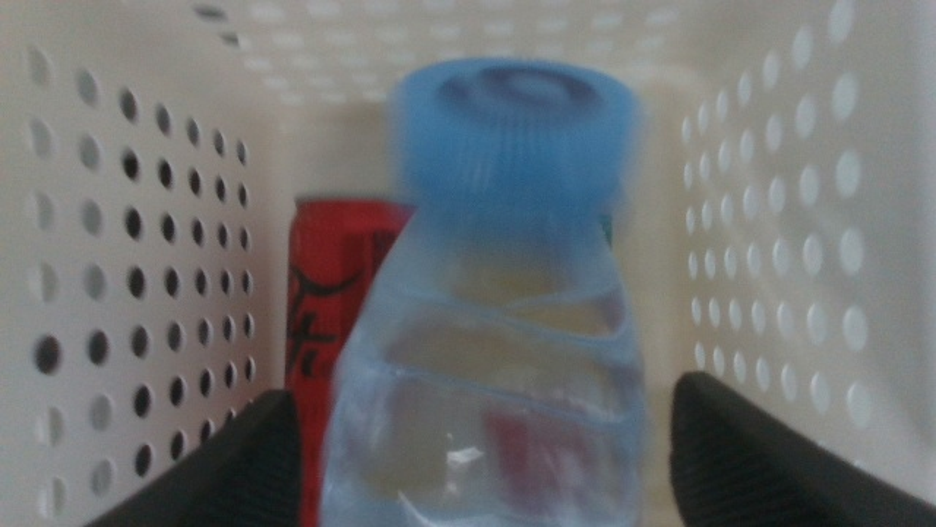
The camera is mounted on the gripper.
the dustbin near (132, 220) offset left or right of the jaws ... Left 0.092 metres.
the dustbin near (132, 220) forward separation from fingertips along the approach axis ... 0.067 metres.
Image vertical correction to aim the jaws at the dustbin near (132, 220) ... Up.
